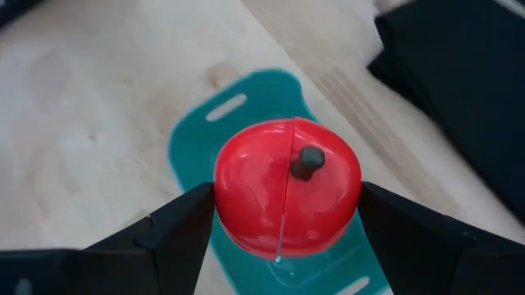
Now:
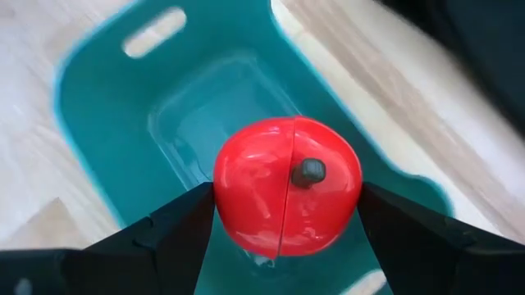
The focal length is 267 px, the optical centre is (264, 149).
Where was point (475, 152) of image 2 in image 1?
[451, 197]
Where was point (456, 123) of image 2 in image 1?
[437, 174]
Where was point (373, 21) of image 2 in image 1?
[377, 95]
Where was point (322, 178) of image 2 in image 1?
moved
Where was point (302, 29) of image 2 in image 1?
[324, 99]
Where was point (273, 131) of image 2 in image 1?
moved
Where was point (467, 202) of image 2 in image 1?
hidden
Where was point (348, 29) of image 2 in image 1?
[357, 100]
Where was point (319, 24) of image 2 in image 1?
[336, 96]
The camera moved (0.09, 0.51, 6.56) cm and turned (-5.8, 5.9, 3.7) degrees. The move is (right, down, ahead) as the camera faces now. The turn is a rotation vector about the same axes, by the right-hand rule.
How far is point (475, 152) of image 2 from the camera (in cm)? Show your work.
Match in image 1: (451, 197)
Lens distortion: small
With the camera's turn undone = (451, 197) rotated by (5.8, -5.9, -3.7) degrees = (413, 157)
Disparity in x = 413 - 475 = -62 px
Pixels from centre = 413 - 264 = 149 px
Depth = (focal length · move right - pixels from centre · move ahead) / disparity = (267 · 0.09 - 149 · 6.56) / (-62) = (24.03 - 977.44) / (-62) = -953.41 / (-62) = 15.4 cm
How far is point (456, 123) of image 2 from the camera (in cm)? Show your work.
Match in image 1: (437, 174)
Lens distortion: small
With the camera's turn undone = (437, 174) rotated by (5.8, -5.9, -3.7) degrees = (400, 137)
Disparity in x = 400 - 456 = -56 px
Pixels from centre = 400 - 264 = 136 px
Depth = (focal length · move right - pixels from centre · move ahead) / disparity = (267 · 0.09 - 136 · 6.56) / (-56) = (24.03 - 892.16) / (-56) = -868.13 / (-56) = 15.5 cm
